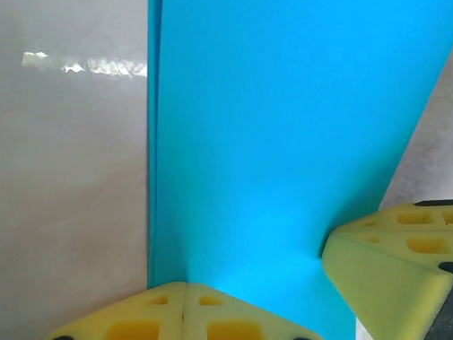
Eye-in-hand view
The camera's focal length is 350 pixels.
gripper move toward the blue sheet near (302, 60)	3 centimetres to the right, 6 centimetres up, 1 centimetre forward.
